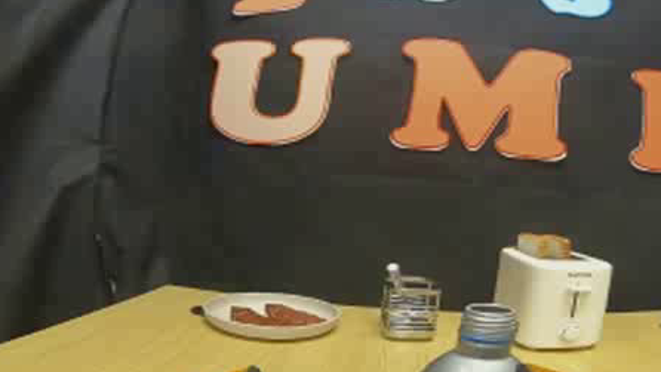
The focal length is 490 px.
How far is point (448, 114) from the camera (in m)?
0.861
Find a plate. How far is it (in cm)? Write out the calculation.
Pixel: (218, 310)
Opposite edges: (201, 314), (338, 319)
Size in the image = √((338 - 201)² + (319 - 314)²) = 137 px
Physical size ≈ 20.9 cm
Depth = focal length × physical size / size in the image = 490 × 20.9 / 137 = 74.8 cm
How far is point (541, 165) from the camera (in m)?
0.840
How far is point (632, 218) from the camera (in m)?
0.818
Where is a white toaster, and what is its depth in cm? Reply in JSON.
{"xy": [553, 292], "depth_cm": 59.4}
